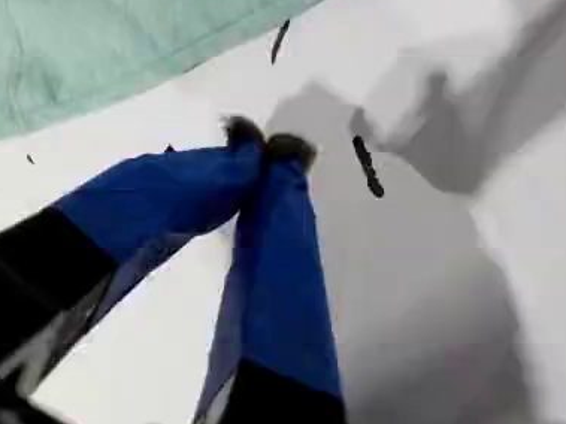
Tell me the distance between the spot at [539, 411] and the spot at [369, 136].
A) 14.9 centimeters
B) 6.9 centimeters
B
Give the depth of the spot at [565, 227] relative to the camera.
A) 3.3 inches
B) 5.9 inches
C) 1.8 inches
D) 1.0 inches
B
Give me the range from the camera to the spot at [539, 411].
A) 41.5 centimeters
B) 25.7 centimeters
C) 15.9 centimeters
C
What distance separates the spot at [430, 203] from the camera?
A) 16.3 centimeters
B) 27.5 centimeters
A
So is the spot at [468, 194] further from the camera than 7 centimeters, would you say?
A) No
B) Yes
B
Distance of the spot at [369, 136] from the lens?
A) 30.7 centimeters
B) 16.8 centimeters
B
